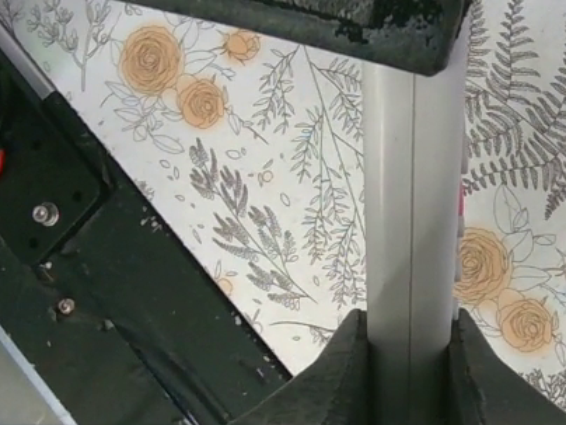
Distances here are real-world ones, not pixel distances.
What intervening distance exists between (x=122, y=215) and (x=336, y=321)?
0.463 feet

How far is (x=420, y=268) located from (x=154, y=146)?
0.935ft

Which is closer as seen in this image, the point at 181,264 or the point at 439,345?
the point at 439,345

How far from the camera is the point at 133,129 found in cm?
37.6

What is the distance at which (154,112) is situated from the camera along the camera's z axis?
37.1 cm

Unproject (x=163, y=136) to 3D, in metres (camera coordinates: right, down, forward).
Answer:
(-0.065, -0.042, 0.368)

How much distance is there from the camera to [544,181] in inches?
11.24

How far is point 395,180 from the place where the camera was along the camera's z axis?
0.100 metres

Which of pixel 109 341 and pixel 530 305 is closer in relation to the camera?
pixel 530 305

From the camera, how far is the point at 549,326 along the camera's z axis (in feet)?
0.927

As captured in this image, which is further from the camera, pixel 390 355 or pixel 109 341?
pixel 109 341

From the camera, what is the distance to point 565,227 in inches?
11.06

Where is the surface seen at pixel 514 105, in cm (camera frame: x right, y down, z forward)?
(11.6, -5.4, 29.2)

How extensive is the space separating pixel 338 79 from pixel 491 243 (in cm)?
11.9

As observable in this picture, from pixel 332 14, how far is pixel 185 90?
290mm

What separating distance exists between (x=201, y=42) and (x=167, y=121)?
4.8 cm

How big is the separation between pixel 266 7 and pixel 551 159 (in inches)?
9.54

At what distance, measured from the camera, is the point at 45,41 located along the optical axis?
1.311 feet

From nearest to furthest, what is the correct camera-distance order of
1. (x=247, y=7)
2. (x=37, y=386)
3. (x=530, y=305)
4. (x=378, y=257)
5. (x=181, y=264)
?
(x=247, y=7)
(x=378, y=257)
(x=530, y=305)
(x=181, y=264)
(x=37, y=386)

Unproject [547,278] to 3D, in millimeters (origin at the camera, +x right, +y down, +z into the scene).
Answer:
(131, 33, 284)

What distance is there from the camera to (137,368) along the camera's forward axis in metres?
0.367

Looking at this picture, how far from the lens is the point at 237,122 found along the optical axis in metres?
0.351

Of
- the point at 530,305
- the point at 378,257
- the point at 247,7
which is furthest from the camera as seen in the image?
the point at 530,305
